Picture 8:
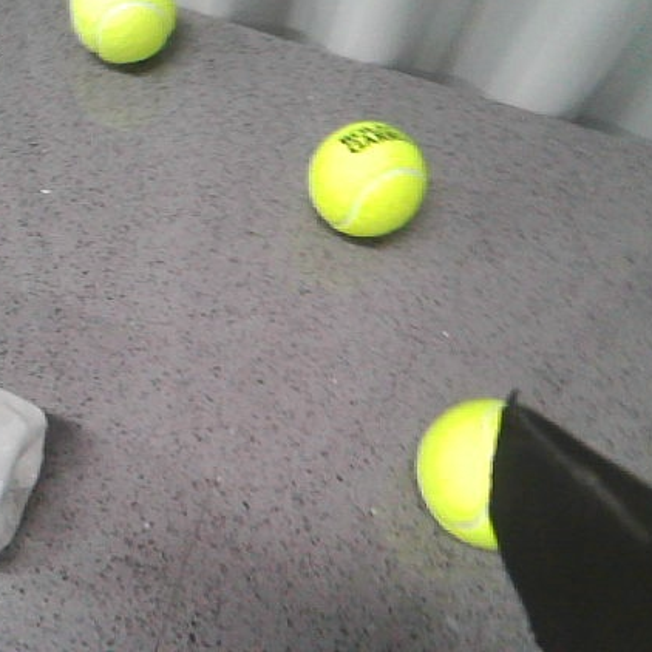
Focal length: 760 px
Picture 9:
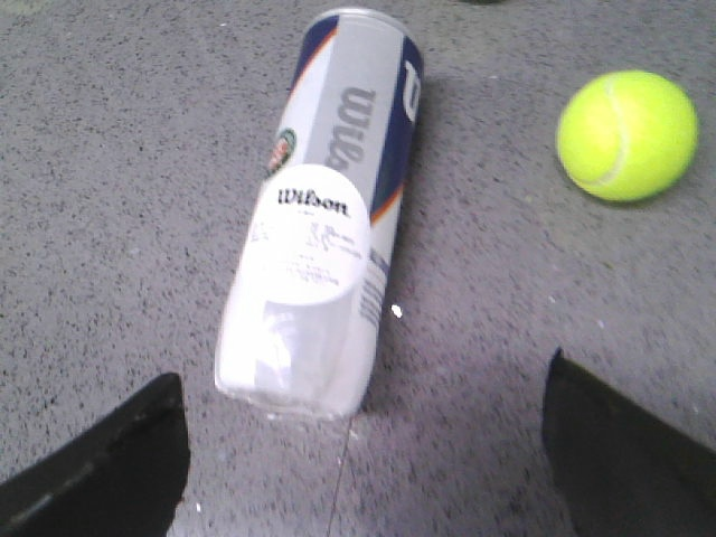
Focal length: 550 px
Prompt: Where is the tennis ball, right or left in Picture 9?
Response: right

